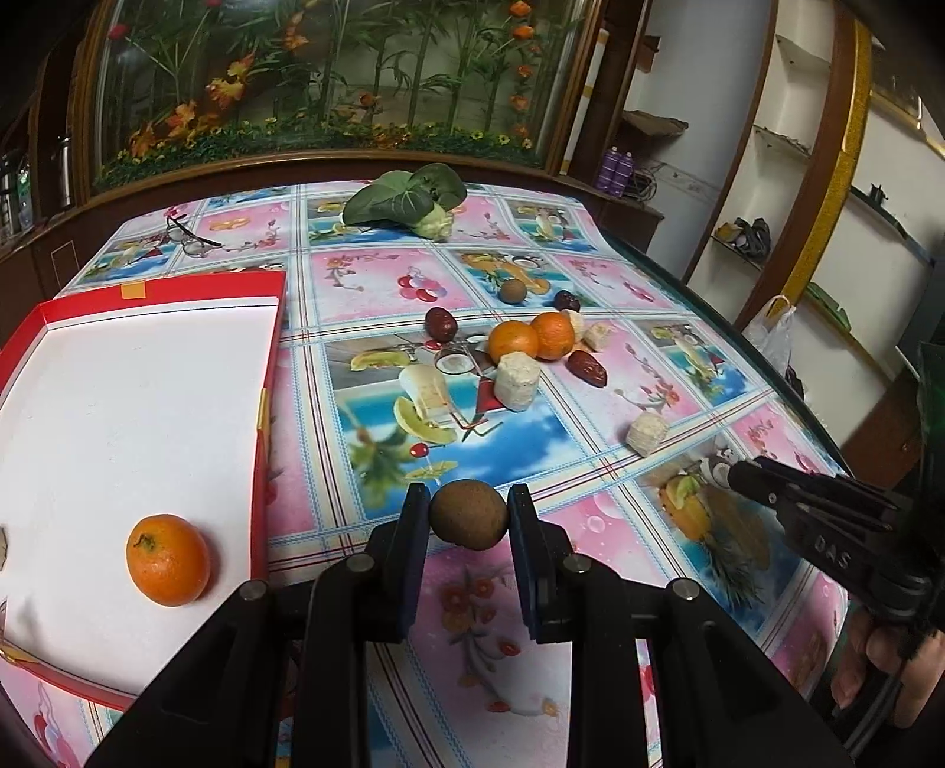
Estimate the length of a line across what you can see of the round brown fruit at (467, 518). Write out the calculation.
Real size: about 2.2 cm
Endpoints: (459, 546), (480, 480)
Apparent size = sqrt((480 - 459)^2 + (546 - 480)^2) = 69 px
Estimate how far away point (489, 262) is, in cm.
34.9
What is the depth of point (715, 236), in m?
0.957
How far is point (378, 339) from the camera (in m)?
0.222
